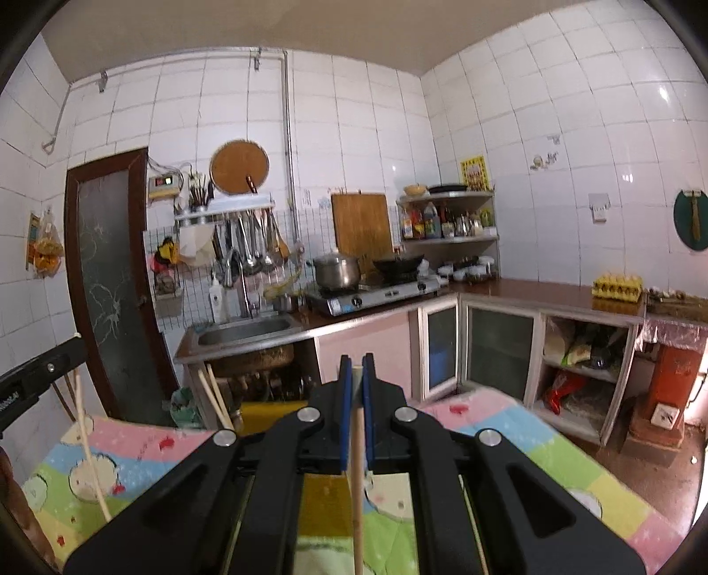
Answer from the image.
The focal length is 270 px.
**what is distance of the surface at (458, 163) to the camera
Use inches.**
77.9 in.

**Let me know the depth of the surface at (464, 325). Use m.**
1.545 m.

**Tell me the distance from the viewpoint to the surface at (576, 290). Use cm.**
118.5 cm.

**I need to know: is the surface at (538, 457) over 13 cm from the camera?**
Yes.

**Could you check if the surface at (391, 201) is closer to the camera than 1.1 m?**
No.

